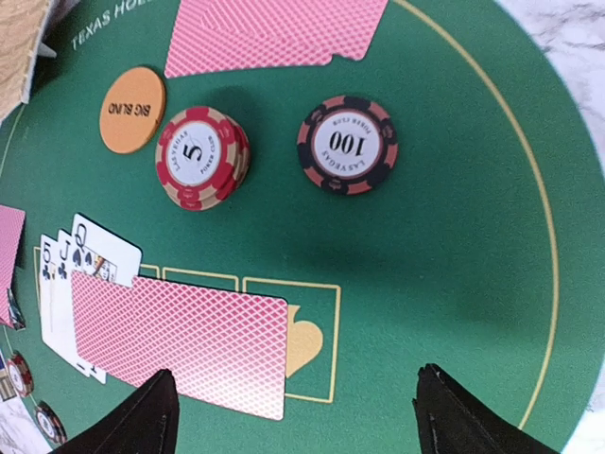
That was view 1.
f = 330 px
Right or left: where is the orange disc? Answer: left
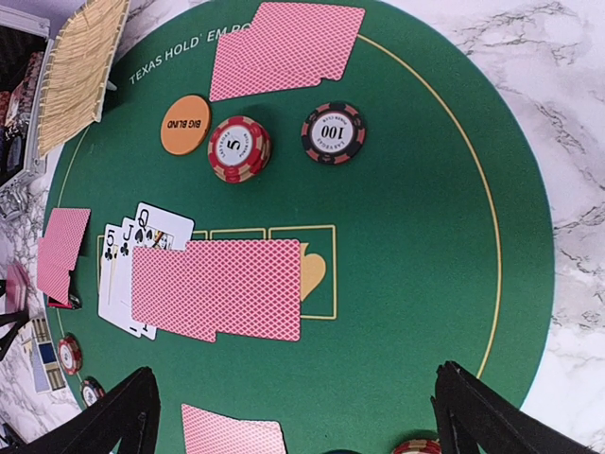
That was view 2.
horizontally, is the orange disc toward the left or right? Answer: left
